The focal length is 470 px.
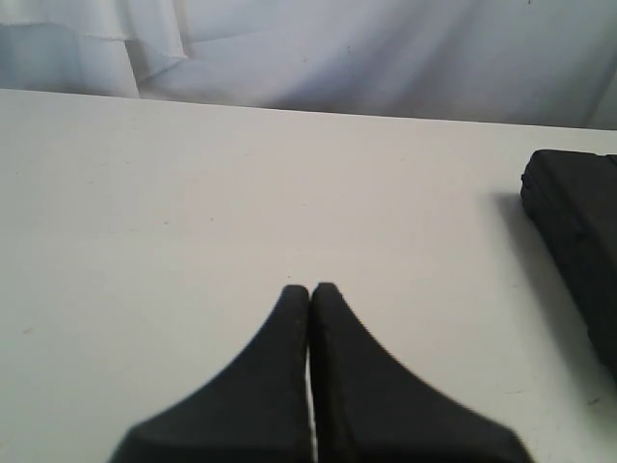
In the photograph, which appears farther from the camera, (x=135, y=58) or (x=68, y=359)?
(x=135, y=58)

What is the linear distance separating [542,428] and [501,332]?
7.4 centimetres

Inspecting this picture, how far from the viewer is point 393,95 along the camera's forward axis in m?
0.798

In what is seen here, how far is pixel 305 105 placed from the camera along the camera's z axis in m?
0.809

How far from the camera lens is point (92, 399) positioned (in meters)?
0.293

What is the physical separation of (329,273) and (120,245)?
182mm

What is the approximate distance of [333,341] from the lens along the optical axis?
0.285ft

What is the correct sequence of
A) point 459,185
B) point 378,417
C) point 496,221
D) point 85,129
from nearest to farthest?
point 378,417, point 496,221, point 459,185, point 85,129

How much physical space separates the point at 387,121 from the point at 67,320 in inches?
18.28

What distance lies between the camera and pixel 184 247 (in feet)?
1.361

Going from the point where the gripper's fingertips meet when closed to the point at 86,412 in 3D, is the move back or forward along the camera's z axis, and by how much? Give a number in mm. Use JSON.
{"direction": "forward", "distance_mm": 167}

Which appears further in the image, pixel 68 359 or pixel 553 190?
pixel 553 190

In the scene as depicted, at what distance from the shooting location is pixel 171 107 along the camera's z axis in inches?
26.16

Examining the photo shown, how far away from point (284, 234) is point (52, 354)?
20.3 centimetres

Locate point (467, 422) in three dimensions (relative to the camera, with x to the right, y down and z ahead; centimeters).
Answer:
(2.0, 2.6, 5.9)

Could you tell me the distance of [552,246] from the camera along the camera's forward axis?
417 mm

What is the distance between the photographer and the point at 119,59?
2.482ft

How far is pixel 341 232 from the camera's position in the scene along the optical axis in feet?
1.447

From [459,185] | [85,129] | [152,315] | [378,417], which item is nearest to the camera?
[378,417]

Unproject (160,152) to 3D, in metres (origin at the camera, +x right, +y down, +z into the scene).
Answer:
(-0.171, -0.067, 0.556)

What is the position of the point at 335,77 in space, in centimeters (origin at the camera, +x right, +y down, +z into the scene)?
(4.8, -21.7, 77.9)

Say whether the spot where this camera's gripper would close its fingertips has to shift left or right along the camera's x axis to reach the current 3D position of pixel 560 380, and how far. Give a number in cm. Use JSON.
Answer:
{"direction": "right", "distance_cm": 16.6}

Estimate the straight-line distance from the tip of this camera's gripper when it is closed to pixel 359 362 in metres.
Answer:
0.041

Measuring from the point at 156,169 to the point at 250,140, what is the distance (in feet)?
0.402

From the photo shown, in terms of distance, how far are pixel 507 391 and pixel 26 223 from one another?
41.8 cm

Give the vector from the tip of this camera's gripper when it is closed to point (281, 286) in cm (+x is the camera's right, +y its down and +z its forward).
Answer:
(-2.2, 3.0, 25.9)

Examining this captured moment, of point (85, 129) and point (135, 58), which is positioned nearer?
point (85, 129)
